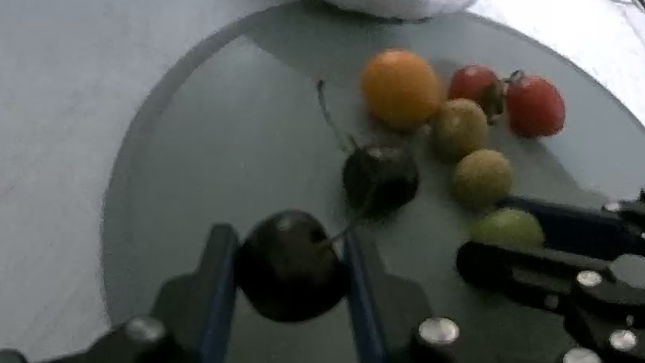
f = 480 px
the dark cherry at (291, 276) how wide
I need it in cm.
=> 2.5 cm, roughly.
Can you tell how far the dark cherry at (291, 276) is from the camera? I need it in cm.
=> The camera is 10.6 cm from the dark cherry at (291, 276).
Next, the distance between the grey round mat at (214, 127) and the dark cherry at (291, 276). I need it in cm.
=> Approximately 9.9 cm.
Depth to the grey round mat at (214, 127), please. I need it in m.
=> 0.194 m from the camera.
